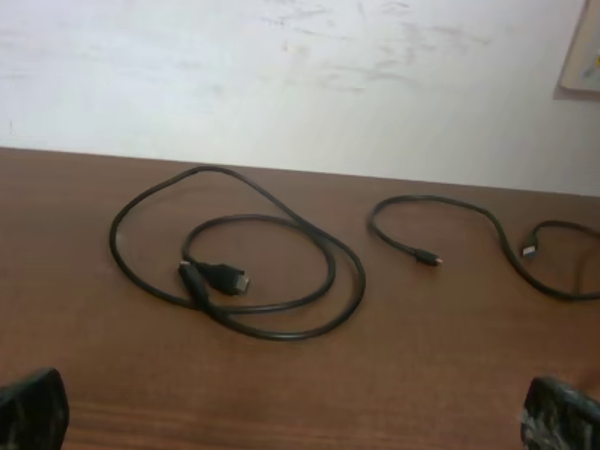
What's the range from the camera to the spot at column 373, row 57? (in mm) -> 559 millimetres, roughly.
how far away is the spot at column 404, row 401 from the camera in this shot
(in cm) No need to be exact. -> It's 31 centimetres away.
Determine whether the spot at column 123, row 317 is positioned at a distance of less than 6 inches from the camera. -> No.
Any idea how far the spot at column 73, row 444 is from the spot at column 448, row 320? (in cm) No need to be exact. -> Straight line: 29 centimetres.
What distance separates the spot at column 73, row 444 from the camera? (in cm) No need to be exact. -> 26 centimetres.
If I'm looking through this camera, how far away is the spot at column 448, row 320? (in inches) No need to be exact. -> It's about 15 inches away.
